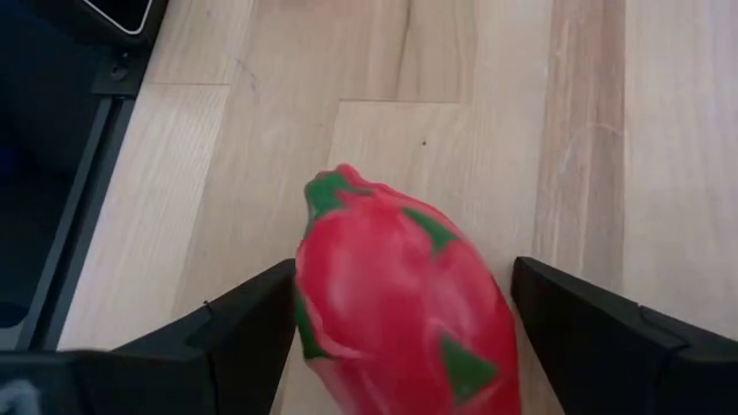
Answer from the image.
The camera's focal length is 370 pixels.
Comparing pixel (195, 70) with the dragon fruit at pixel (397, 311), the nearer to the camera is the dragon fruit at pixel (397, 311).
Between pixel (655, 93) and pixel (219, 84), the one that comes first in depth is pixel (655, 93).
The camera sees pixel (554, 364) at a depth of 9 cm.
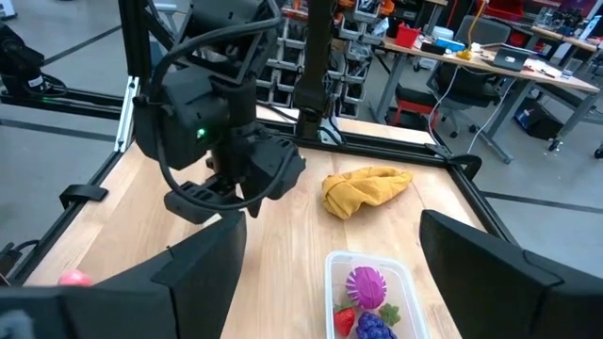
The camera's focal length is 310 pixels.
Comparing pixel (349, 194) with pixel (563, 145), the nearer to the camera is pixel (349, 194).
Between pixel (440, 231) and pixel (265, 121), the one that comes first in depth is pixel (440, 231).
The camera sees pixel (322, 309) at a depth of 41 cm.
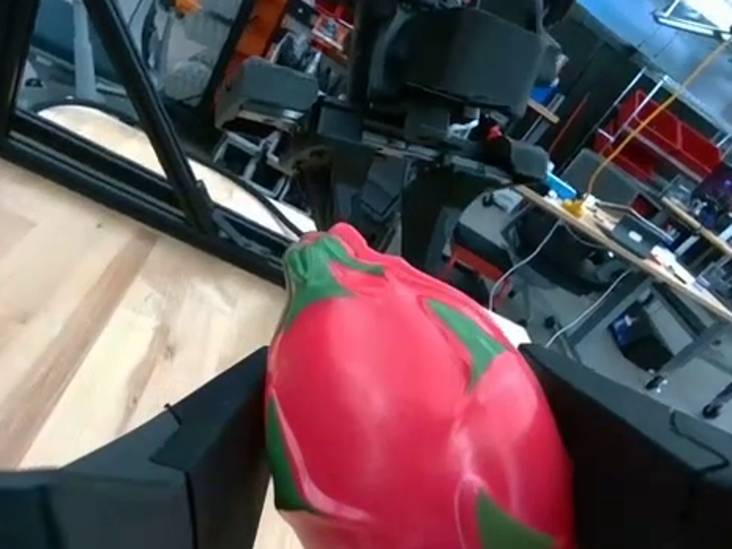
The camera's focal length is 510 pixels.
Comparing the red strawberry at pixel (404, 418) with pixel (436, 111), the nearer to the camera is the red strawberry at pixel (404, 418).
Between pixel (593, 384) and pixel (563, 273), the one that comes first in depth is pixel (593, 384).
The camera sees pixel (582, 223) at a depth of 230 cm.
